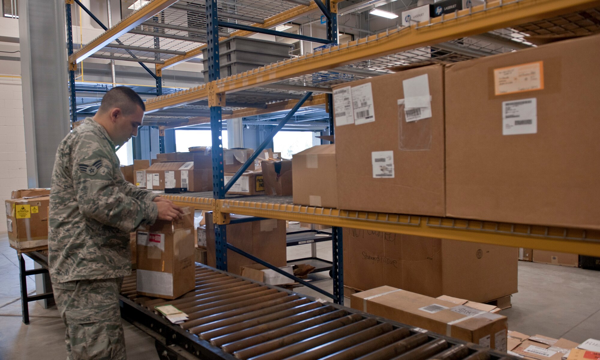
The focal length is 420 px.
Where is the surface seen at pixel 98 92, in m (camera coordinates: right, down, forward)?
(-4.05, -1.77, 8.50)

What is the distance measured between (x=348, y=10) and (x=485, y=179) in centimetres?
830

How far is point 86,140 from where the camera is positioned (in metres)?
2.07

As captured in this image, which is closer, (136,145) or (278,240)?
(278,240)

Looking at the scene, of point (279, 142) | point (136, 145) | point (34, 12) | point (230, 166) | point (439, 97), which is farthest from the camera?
point (279, 142)

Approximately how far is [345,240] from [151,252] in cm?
273

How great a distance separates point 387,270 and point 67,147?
10.4 feet

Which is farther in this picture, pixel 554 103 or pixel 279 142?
pixel 279 142

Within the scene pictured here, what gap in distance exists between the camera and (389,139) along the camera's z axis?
1.66m

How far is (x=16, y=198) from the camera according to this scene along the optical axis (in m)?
4.52

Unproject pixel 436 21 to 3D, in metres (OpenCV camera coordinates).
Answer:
(0.48, -0.56, 1.50)

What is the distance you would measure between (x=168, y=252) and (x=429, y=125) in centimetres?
158

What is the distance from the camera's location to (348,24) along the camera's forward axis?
40.8 ft

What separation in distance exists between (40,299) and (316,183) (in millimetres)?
4030

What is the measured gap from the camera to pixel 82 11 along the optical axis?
9.45 metres

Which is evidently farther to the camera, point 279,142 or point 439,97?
point 279,142

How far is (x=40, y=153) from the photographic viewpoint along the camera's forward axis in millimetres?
4891

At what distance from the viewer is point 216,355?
1.66m

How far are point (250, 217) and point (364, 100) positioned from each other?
7.55ft

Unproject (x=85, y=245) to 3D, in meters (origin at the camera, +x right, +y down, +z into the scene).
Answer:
(-1.07, 0.33, 2.11)

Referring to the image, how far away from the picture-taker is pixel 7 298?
17.2 feet

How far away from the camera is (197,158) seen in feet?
13.6

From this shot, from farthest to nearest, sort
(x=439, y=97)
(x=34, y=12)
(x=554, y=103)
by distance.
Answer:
(x=34, y=12) > (x=439, y=97) > (x=554, y=103)
